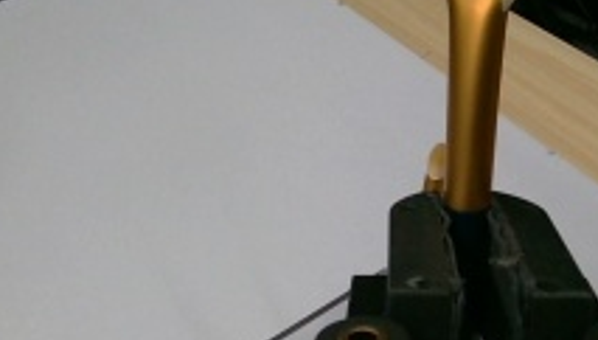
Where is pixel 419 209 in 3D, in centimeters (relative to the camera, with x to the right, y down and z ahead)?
(2.0, 0.6, 9.8)

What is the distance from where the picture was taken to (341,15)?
42.8 cm

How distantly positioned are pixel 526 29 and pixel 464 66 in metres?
0.369

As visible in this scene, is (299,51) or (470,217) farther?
(299,51)

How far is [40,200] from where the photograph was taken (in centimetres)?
36.7

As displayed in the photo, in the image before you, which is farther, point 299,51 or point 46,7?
point 46,7

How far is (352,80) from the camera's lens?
0.380m

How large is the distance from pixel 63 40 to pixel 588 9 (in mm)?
1191

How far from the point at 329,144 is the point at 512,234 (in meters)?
0.264

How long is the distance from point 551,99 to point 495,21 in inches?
12.35

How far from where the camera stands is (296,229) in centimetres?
31.1

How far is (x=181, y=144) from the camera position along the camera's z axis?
1.225 feet

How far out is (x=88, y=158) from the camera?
38.2 centimetres

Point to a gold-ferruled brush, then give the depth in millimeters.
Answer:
(475, 71), 84 millimeters

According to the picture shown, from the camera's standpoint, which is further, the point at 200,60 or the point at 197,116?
the point at 200,60

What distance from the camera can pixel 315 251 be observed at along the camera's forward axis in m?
0.299

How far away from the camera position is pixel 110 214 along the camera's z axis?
0.347m

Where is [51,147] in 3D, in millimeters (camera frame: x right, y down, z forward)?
(-146, -13, 397)
